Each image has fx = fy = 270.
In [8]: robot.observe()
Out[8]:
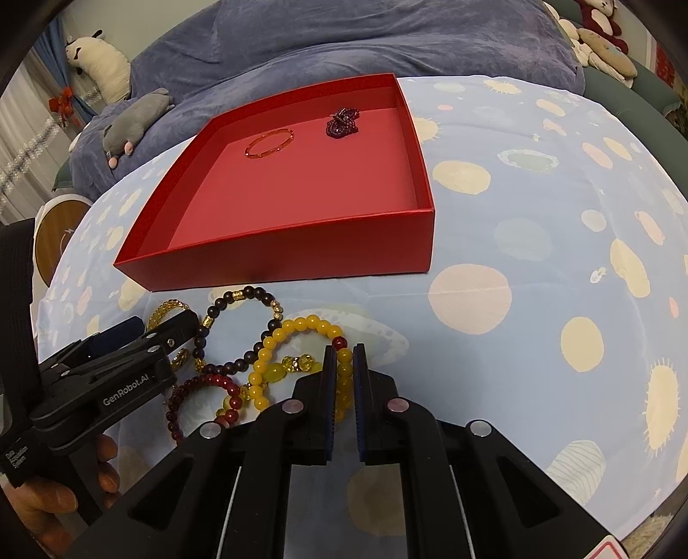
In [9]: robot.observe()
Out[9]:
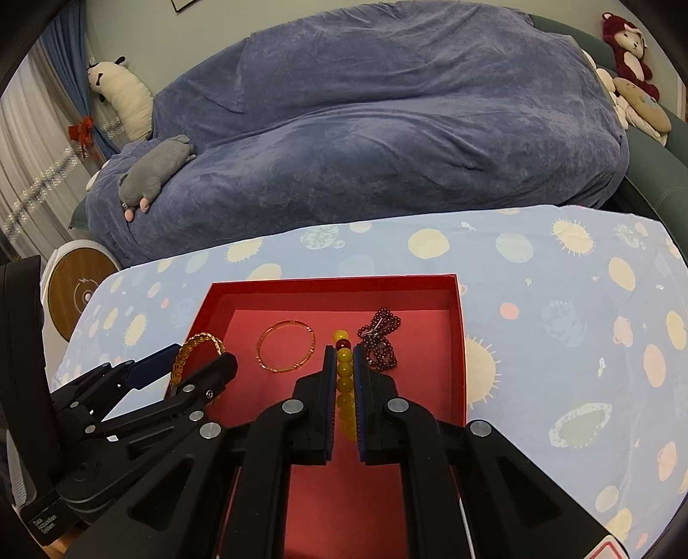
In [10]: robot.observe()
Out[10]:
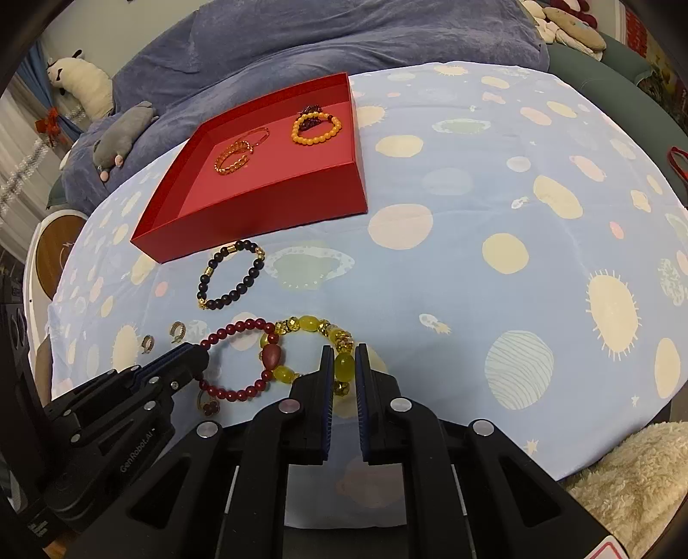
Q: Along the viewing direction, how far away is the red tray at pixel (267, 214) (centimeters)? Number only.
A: 20.0
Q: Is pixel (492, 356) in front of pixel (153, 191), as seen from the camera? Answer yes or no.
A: Yes
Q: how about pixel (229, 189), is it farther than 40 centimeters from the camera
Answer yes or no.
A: No
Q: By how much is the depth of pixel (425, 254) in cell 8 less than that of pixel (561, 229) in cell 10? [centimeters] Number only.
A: 2.2
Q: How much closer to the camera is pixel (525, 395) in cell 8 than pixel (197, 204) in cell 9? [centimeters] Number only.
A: 66.9
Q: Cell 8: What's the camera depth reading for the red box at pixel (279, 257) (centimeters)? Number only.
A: 14.5
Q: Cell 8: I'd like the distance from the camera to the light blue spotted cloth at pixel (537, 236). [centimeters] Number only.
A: 14.6
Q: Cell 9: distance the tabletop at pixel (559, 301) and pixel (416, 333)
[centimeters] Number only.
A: 15.4
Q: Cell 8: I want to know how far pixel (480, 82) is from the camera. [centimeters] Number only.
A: 28.4
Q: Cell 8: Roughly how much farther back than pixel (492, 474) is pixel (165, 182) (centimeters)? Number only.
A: 17.0
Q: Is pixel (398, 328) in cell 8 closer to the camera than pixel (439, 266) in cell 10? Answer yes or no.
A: Yes
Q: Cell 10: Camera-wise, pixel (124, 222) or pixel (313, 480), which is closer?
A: pixel (313, 480)
